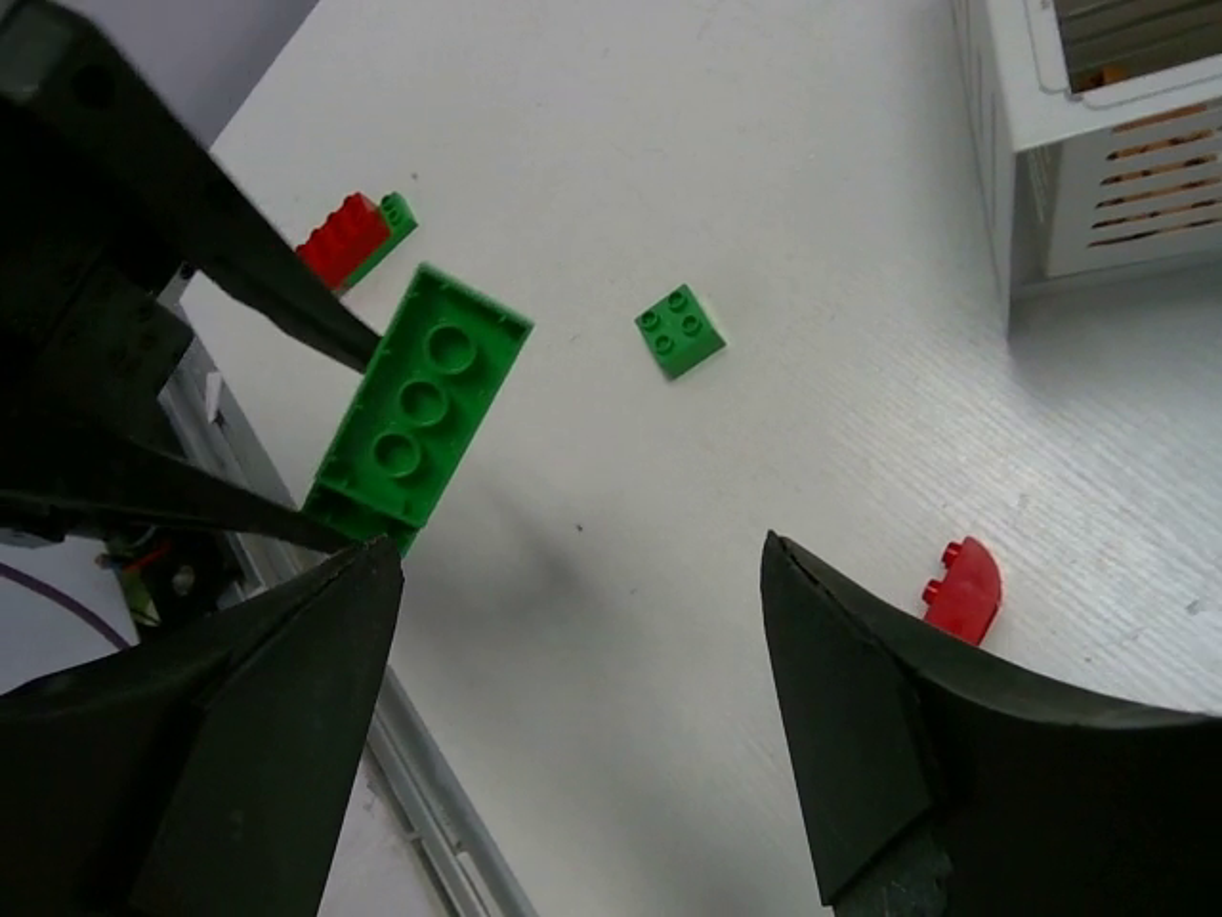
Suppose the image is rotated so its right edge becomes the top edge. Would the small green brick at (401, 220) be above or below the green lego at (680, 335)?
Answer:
below
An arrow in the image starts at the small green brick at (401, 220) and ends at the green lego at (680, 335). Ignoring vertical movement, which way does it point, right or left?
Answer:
right
